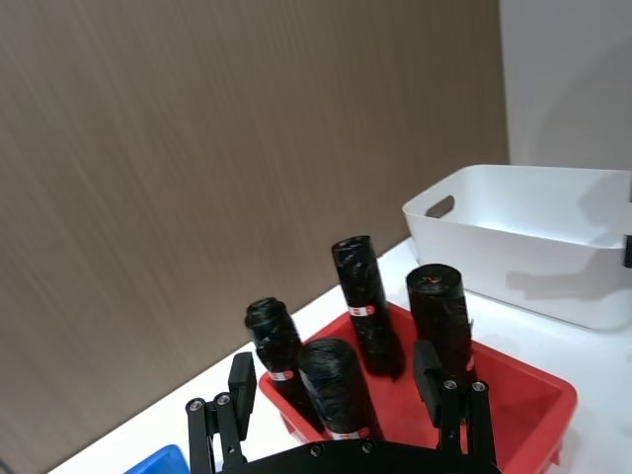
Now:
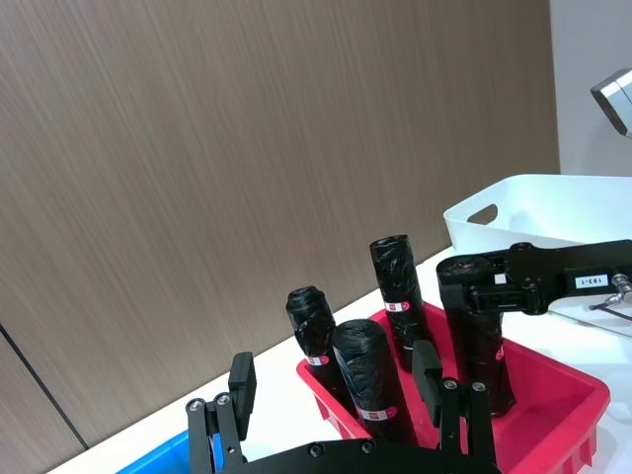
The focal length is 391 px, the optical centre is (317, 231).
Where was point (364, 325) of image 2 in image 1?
[332, 345]
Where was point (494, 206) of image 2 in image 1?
[451, 198]
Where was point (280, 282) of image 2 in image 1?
[237, 289]
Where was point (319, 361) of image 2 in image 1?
[283, 377]
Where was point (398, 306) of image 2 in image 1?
[363, 310]
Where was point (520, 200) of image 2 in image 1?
[476, 191]
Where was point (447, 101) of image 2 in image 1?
[403, 91]
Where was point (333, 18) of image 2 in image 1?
[283, 1]
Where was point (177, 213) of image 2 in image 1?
[117, 220]
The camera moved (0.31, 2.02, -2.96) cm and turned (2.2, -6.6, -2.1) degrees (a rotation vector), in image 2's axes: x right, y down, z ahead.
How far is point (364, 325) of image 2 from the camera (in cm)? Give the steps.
In image 1: (332, 345)
Lens distortion: small
Corrected for the turn = (332, 345) rotated by (-2.2, 6.6, 2.1) degrees = (373, 364)
Parallax in y = 364 - 325 = 39 px
Pixels from centre = 364 - 231 = 133 px
Depth = (focal length · move down - pixels from centre · move ahead) / parallax = (391 · 2.02 - 133 · (-2.96)) / 39 = (789.82 - (-393.68)) / 39 = 1183.5 / 39 = 30.3 cm
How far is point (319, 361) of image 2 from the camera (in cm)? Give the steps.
In image 1: (283, 377)
Lens distortion: small
Corrected for the turn = (283, 377) rotated by (-2.2, 6.6, 2.1) degrees = (322, 393)
Parallax in y = 393 - 361 = 32 px
Pixels from centre = 393 - 231 = 162 px
Depth = (focal length · move down - pixels from centre · move ahead) / parallax = (391 · 2.02 - 162 · (-2.96)) / 32 = (789.82 - (-479.52)) / 32 = 1269.34 / 32 = 39.7 cm
